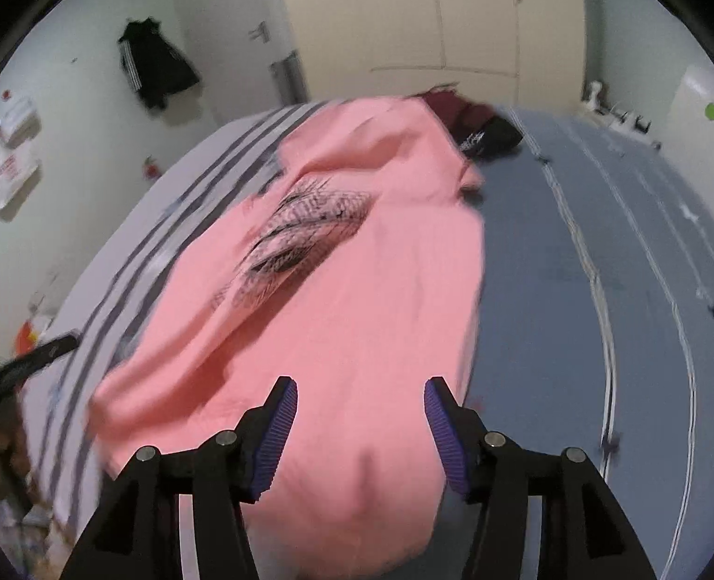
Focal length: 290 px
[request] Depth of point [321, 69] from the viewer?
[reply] 52.5 inches
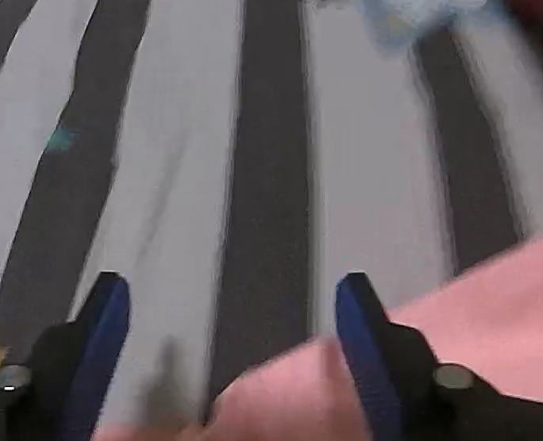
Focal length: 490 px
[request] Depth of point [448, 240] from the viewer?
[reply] 8.2 inches
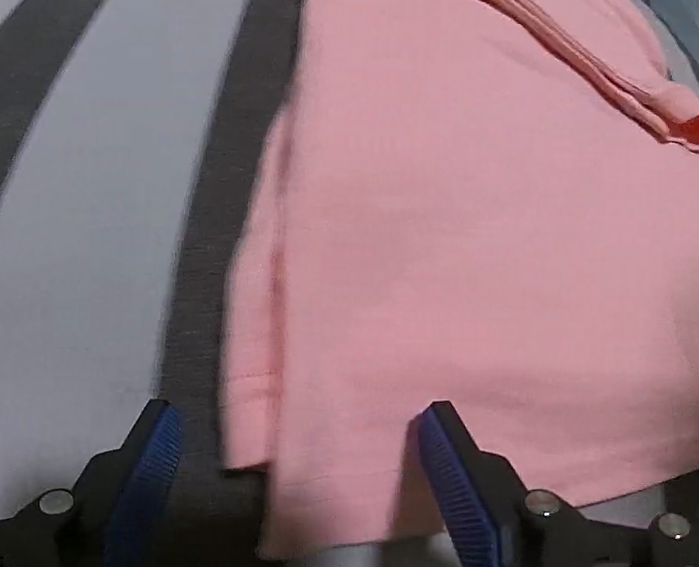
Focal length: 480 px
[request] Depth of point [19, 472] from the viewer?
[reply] 4.1 inches
